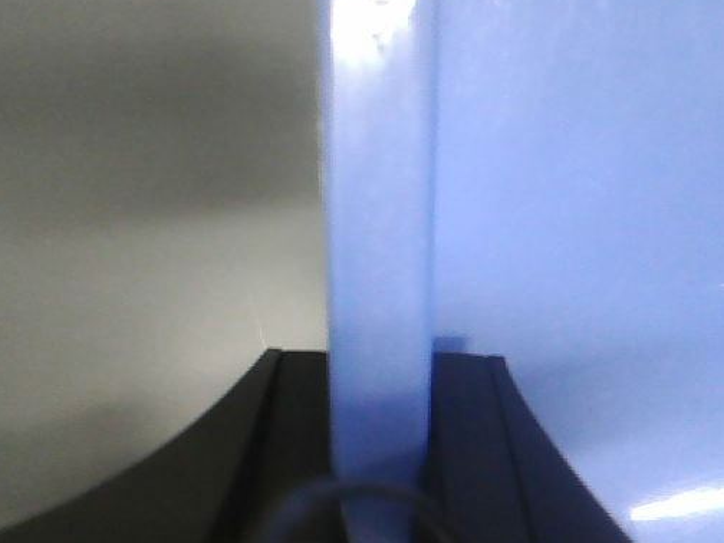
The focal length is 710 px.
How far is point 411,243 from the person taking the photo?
8.0cm

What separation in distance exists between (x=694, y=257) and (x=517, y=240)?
0.035m

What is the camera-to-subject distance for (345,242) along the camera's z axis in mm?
80

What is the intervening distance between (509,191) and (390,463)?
6.1 cm

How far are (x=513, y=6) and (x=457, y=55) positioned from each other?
1.2 centimetres

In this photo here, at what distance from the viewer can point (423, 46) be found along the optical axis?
7.2 centimetres

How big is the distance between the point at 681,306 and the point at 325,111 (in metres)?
0.096

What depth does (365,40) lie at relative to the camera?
0.072 meters

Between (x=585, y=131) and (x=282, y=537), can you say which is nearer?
(x=282, y=537)

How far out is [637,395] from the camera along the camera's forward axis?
146 mm

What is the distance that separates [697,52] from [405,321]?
82 millimetres

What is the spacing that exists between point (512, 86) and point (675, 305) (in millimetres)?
56

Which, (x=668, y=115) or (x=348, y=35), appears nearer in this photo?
(x=348, y=35)

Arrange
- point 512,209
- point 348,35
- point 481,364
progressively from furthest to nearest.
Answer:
point 512,209
point 481,364
point 348,35

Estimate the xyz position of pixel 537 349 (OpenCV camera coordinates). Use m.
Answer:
(0.035, 0.015, 0.140)

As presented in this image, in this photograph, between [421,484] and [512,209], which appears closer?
[421,484]

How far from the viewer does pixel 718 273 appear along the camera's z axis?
0.140 m

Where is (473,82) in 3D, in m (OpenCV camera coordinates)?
(0.019, -0.033, 0.123)

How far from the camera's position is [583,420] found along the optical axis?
0.150 metres

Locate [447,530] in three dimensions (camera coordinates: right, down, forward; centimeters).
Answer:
(0.9, 2.6, 7.3)

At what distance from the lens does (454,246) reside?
0.450 feet

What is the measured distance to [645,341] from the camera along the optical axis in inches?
5.58

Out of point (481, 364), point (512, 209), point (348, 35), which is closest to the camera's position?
point (348, 35)
